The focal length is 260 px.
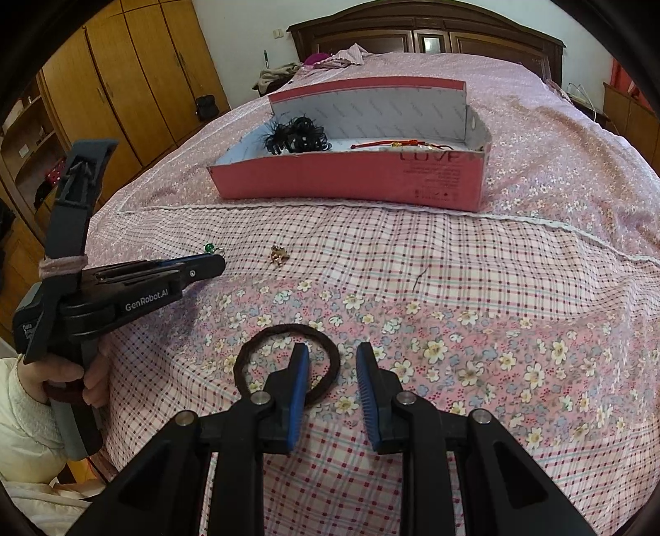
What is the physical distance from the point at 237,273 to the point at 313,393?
0.118 meters

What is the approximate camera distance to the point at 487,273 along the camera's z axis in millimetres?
136

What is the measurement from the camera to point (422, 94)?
0.792 ft

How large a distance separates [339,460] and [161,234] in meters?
0.304

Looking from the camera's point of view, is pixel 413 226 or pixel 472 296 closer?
pixel 472 296

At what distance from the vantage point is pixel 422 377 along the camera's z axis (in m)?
0.106

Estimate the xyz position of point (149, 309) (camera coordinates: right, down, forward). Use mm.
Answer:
(-100, 21, 114)

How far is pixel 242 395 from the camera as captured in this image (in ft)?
0.356

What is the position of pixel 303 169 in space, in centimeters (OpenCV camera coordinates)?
(-2.2, -8.4, 20.5)

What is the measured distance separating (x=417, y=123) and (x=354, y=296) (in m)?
0.261

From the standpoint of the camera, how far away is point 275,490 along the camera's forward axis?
3.09 inches

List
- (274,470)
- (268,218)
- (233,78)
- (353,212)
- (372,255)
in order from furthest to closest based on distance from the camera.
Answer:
(233,78)
(268,218)
(353,212)
(372,255)
(274,470)

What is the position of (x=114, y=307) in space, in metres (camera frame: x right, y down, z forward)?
(-0.110, 0.018, 0.094)

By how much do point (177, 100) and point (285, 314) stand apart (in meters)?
2.365

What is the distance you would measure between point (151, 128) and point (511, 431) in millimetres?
2300

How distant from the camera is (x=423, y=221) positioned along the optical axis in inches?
7.04

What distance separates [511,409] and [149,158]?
224.5 cm

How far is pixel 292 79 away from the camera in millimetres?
1278

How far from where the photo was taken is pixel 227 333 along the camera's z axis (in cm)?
14.8

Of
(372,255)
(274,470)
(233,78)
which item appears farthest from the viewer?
(233,78)

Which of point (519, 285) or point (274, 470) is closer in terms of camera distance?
point (274, 470)

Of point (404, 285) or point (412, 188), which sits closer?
point (404, 285)

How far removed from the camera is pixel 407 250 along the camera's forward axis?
0.163 metres
